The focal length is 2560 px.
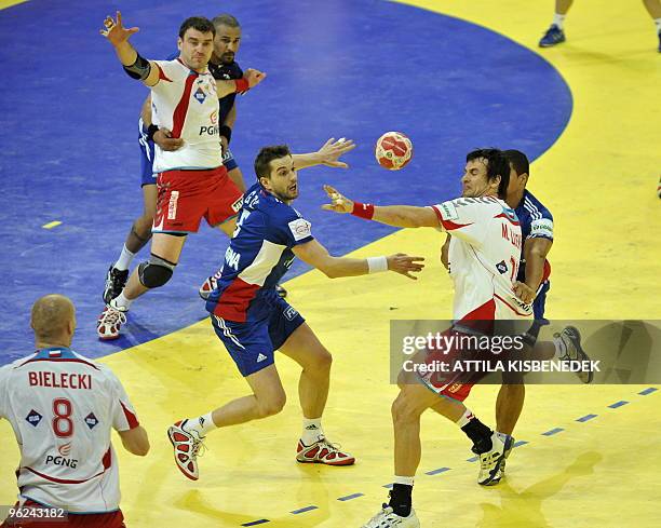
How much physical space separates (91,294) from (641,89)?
37.5ft

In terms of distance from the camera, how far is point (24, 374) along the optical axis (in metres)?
13.8

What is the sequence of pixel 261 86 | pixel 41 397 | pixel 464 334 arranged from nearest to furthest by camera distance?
pixel 41 397 < pixel 464 334 < pixel 261 86

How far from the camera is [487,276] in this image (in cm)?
1733

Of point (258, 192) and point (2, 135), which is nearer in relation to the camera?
point (258, 192)

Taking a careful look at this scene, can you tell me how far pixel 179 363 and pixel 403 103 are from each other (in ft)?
38.1

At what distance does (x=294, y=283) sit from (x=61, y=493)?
11.3m

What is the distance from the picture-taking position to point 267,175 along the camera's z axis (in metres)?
18.5

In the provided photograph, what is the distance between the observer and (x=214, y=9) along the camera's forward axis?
3941 cm

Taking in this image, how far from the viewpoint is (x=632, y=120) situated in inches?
1254

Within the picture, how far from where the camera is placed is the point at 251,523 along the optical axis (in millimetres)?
17375

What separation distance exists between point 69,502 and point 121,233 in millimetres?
12999

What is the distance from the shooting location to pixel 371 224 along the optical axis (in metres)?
27.6

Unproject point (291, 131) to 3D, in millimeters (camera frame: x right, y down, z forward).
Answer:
(-486, -1638, 31547)

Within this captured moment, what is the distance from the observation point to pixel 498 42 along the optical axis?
37.3m

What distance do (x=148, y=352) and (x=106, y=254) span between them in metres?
3.48

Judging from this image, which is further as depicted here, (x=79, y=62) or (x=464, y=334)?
(x=79, y=62)

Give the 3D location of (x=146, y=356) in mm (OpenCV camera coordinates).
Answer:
(-1622, 818, 22531)

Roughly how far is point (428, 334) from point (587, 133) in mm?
9191

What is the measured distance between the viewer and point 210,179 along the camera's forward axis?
23078mm

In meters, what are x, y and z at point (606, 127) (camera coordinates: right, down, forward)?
(3.40, -1.67, 31.48)

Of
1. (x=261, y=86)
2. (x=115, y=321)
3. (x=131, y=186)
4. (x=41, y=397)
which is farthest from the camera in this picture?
(x=261, y=86)

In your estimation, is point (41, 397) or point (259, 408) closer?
point (41, 397)
